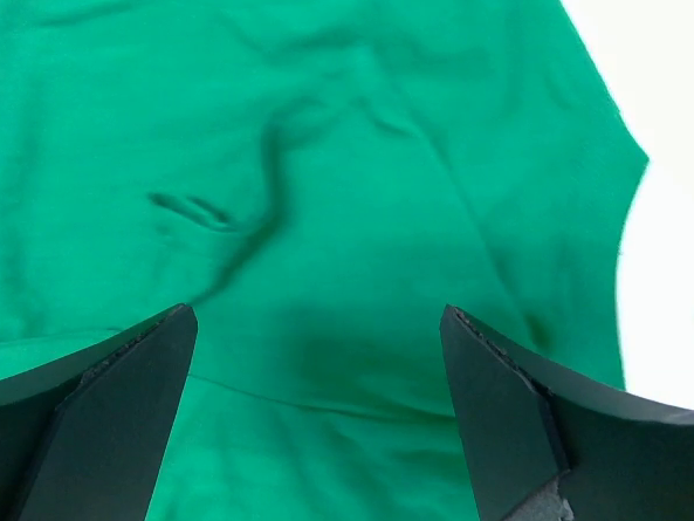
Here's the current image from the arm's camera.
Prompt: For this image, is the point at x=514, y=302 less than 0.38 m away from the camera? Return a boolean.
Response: true

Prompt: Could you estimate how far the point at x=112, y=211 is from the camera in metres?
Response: about 0.224 m

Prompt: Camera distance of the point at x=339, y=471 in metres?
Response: about 0.217 m

